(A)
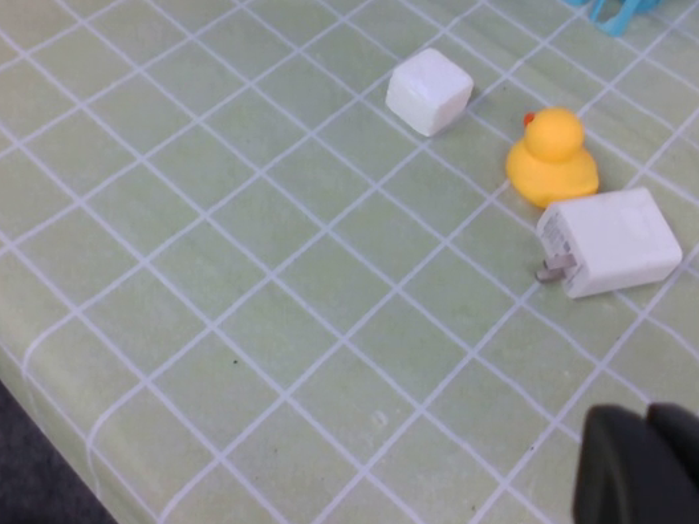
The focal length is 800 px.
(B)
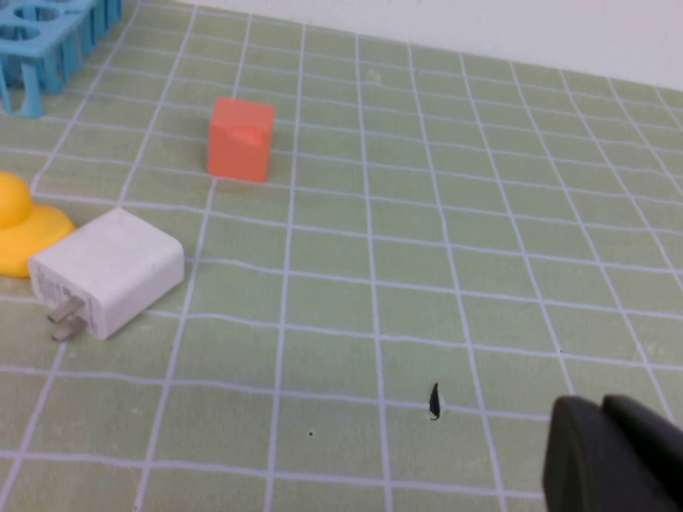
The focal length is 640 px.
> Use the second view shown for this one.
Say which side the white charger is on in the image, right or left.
left
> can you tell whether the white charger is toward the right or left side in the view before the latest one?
right
